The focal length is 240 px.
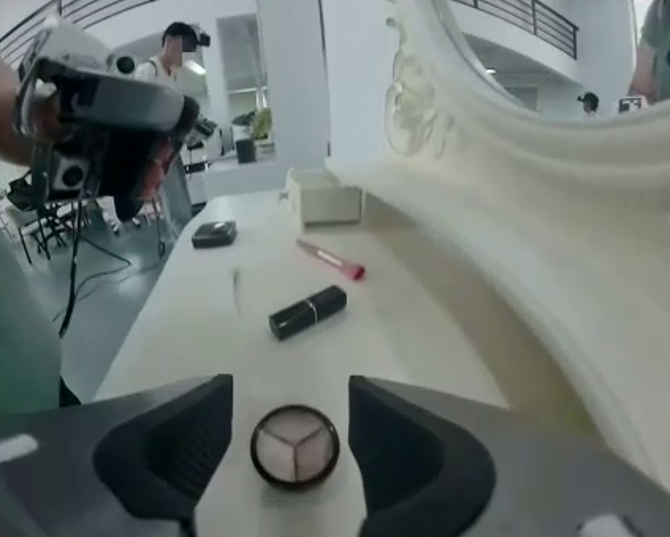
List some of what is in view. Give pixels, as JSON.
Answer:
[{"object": "round compact", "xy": [295, 449]}]

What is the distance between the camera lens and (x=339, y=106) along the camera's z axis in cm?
78.3

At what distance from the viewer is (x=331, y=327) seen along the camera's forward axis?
210 mm

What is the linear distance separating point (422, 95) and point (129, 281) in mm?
1968

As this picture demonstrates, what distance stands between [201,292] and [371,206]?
292 millimetres

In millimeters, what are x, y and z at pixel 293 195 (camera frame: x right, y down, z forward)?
(-69, -127, 399)

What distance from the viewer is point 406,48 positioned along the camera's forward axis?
0.310 meters

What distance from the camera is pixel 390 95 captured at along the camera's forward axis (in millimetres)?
398

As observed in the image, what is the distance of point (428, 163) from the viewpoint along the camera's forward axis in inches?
14.11

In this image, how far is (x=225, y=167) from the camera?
0.988 m

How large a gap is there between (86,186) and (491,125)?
39.4cm

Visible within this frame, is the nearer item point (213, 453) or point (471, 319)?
point (213, 453)

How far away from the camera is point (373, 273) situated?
0.939 feet

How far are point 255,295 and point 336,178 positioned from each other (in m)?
0.290

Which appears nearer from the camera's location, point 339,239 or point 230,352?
point 230,352

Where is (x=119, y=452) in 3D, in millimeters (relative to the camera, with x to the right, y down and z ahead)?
(-45, 43, 32)

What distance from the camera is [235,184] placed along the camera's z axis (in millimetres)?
983

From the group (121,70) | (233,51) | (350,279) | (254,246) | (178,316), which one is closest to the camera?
(121,70)
